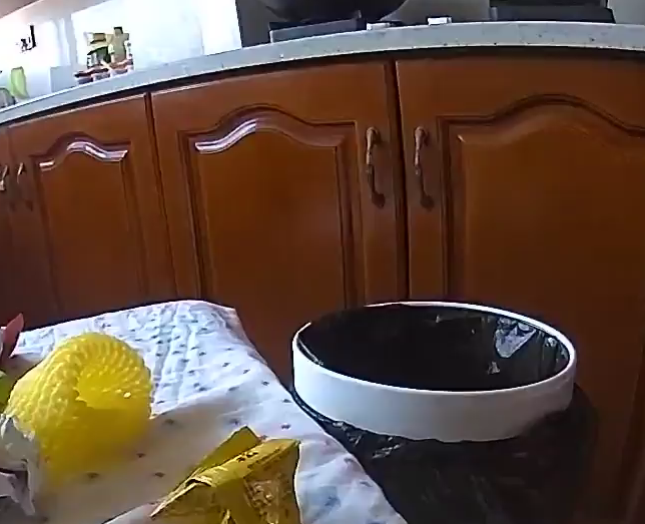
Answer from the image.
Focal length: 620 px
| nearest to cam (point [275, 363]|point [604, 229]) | point [604, 229] |
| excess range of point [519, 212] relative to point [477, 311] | 29.8 cm |
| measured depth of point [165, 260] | 115.0 cm |
